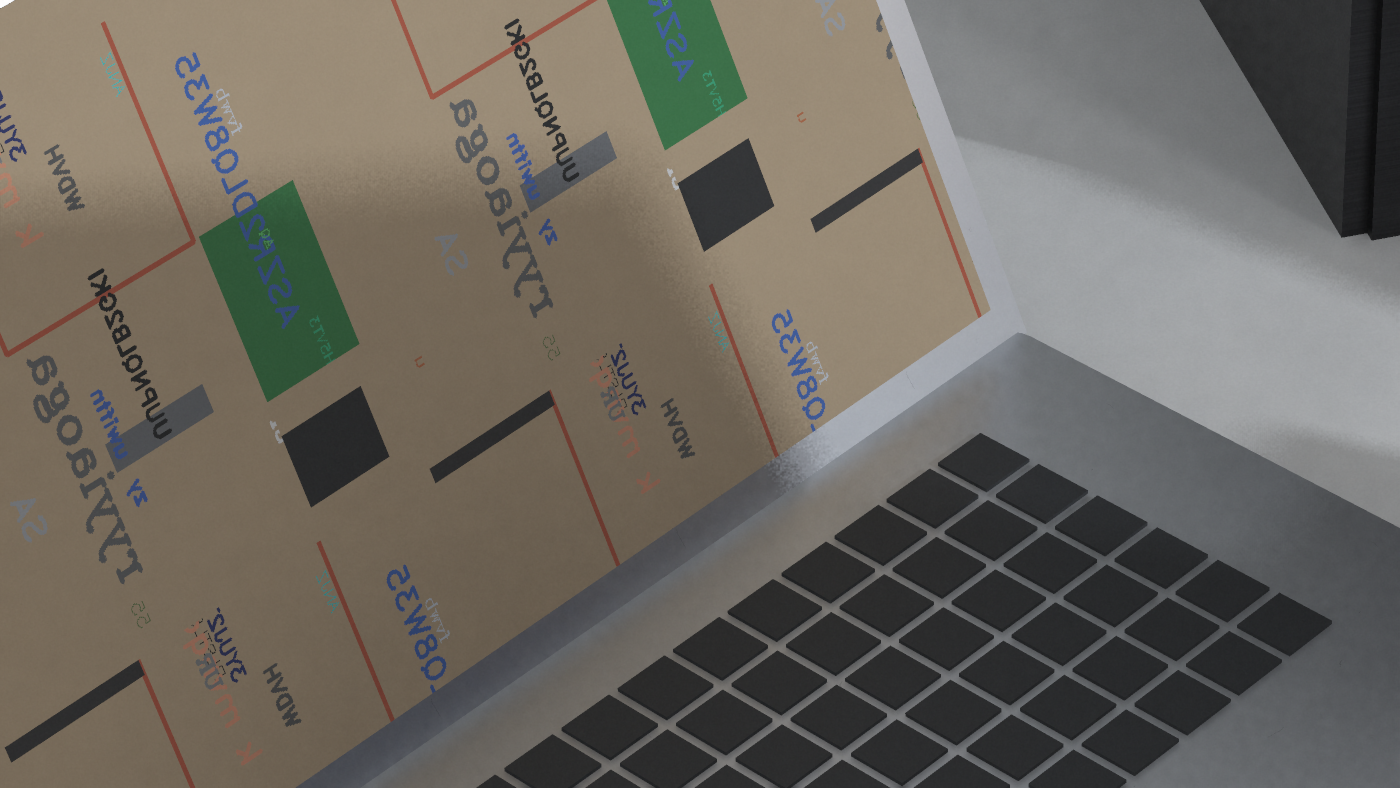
Input: Please report the distance between the lens and the spot at 161,519.
Output: 1.31 m
Input: Distance between the spot at 1355,534 and the spot at 277,607 please
Output: 0.27 m
Input: What's the depth of the spot at 1091,246 in this frame?
Output: 1.53 m
Input: Please report the distance between the lens and the spot at 249,50.
Output: 1.33 m
Input: Tell me how far into the scene the spot at 607,75 sits, measured from the camera.
Output: 1.39 m
Input: What's the depth to the spot at 113,658?
Output: 1.30 m
Input: What's the straight distance from the spot at 161,519 over to the spot at 113,658?
Output: 0.03 m
Input: Can you tell how far the spot at 1355,534 is from the camera?
Output: 1.41 m
